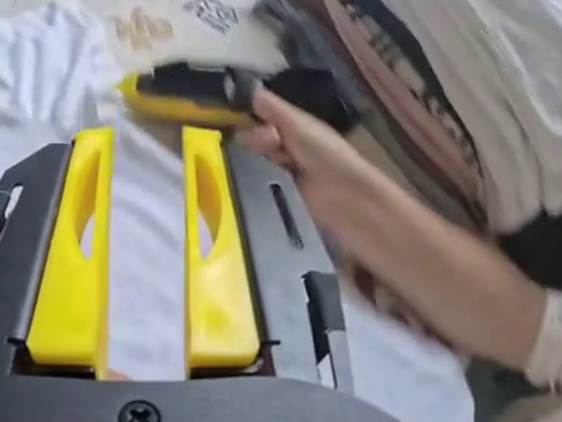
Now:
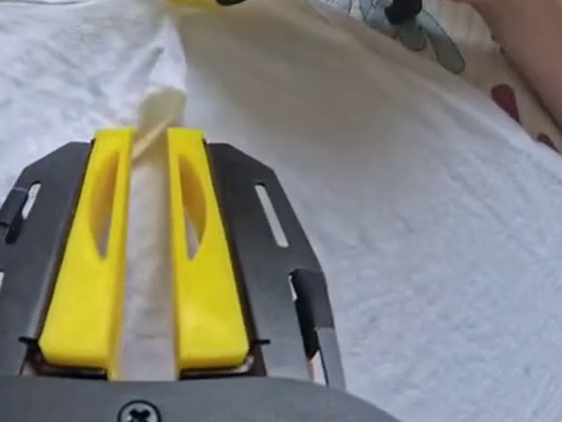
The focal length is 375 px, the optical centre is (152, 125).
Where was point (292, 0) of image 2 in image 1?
hidden
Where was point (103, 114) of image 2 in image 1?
hidden
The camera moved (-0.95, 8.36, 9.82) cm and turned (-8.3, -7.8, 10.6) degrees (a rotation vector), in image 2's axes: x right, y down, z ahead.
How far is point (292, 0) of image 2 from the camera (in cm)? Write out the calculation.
In image 1: hidden, so can't triangulate
Depth ≈ 25.6 cm
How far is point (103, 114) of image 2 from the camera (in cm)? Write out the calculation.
In image 1: hidden, so can't triangulate
Depth ≈ 22.1 cm
